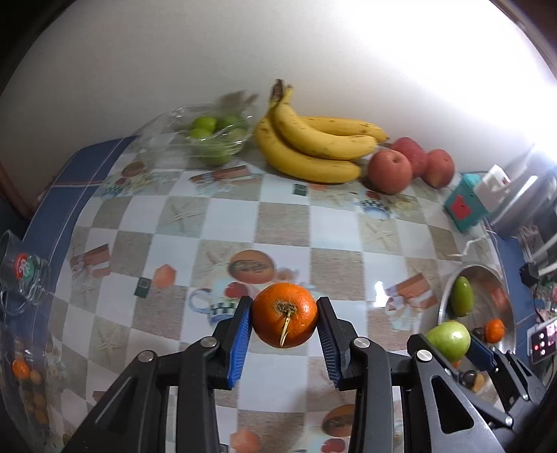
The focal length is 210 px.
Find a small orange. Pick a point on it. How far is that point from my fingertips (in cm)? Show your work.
Where the fingertips would meet: at (281, 301), depth: about 13.1 cm
Small orange: at (285, 308), depth: about 10.0 cm
Forward = object depth - fingertip depth = 10.0 - 13.1 = -3.1 cm
Right of the fingertips: about 0.2 cm
Down from the fingertips: about -0.4 cm
Distance = sqrt(forward^2 + right^2 + down^2) = sqrt((-3.1)^2 + 0.2^2 + (-0.4)^2) = 3.1 cm
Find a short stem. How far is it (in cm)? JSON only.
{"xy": [283, 335], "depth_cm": 9.5}
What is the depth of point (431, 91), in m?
0.261
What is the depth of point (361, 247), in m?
0.259
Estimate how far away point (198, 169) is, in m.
0.308
